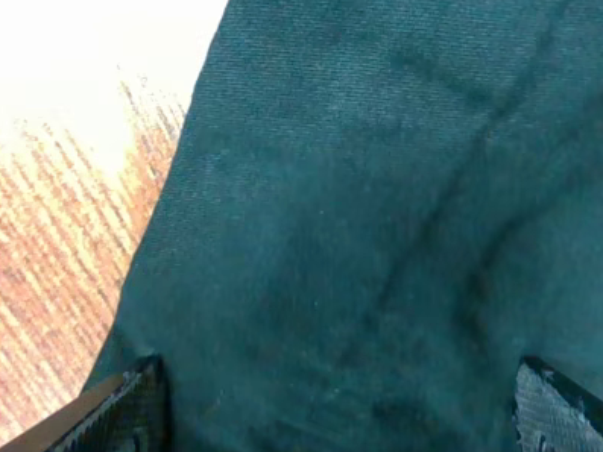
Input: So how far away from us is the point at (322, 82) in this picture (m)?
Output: 0.085 m
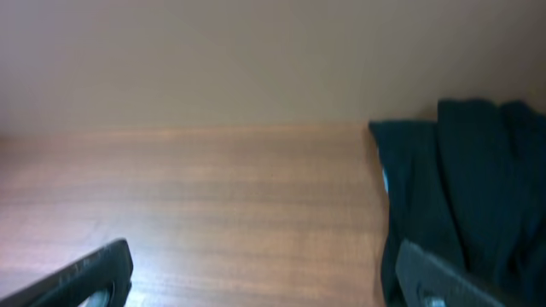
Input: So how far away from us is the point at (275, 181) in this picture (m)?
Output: 0.521 m
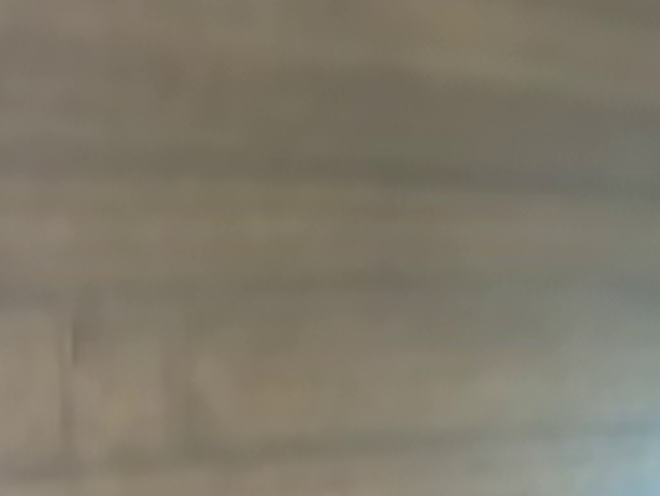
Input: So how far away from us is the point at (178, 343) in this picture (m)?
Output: 0.361 m
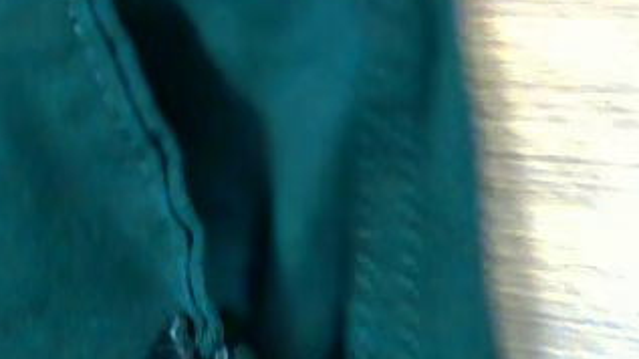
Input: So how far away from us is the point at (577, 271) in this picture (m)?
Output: 0.095 m
